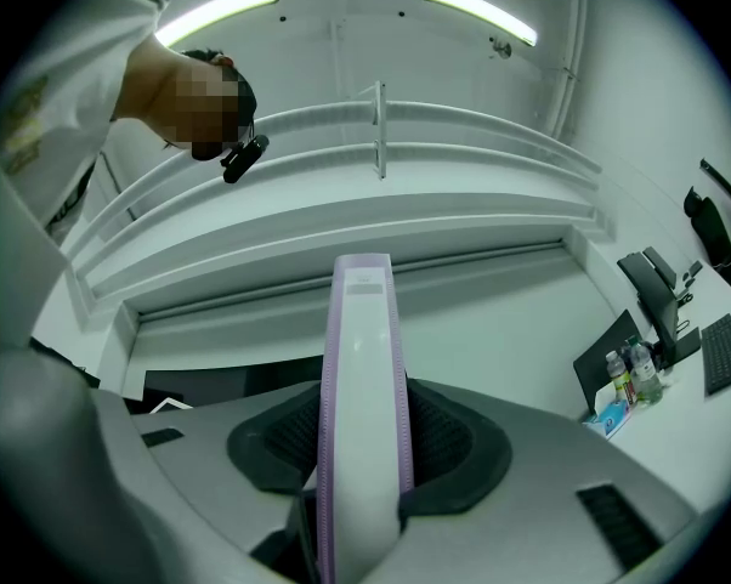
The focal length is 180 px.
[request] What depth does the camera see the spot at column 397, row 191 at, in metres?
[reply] 0.917 m
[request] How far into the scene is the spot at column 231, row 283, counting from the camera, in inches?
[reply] 34.9 in
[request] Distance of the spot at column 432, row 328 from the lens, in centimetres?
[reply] 79.0 cm
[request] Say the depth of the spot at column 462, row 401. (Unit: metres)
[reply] 0.060 m
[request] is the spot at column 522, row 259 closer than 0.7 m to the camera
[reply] no
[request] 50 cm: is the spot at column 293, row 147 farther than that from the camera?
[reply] yes
